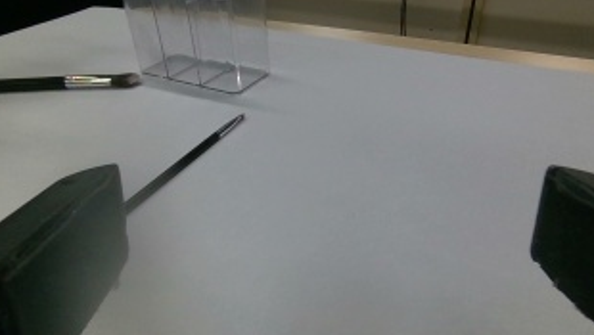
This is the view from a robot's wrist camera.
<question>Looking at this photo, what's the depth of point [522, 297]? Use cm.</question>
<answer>Approximately 18.9 cm.</answer>
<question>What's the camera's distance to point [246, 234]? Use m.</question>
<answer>Approximately 0.229 m.</answer>
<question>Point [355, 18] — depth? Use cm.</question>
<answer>Approximately 159.1 cm.</answer>
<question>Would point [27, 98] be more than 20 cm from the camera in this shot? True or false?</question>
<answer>True.</answer>
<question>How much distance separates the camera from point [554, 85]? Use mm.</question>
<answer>Approximately 363 mm.</answer>
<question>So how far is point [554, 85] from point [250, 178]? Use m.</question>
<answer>Approximately 0.284 m.</answer>
